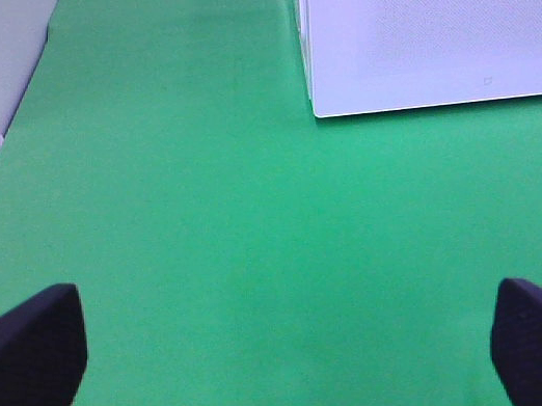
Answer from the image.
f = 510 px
Q1. Which is at less depth: the light grey-green panel near (x=6, y=30) or the point at (x=271, y=204)?
Options: the point at (x=271, y=204) | the light grey-green panel near (x=6, y=30)
A1. the point at (x=271, y=204)

Q2. How far away does the point at (x=106, y=346) sit from the point where this was shot?
Options: 108.5 in | 16.3 in | 57.6 in | 30.6 in
A2. 16.3 in

Q3. Give me the range from the camera to the point at (x=407, y=310).
Options: 60.8 in | 15.8 in | 30.9 in
A3. 15.8 in

Q4. depth check: the point at (x=170, y=208) vs the point at (x=92, y=53), which is farther
Options: the point at (x=92, y=53) | the point at (x=170, y=208)
A4. the point at (x=92, y=53)

Q5. Which of the point at (x=487, y=237) and the point at (x=354, y=162) is at the greater distance from the camera?
Options: the point at (x=354, y=162) | the point at (x=487, y=237)
A5. the point at (x=354, y=162)

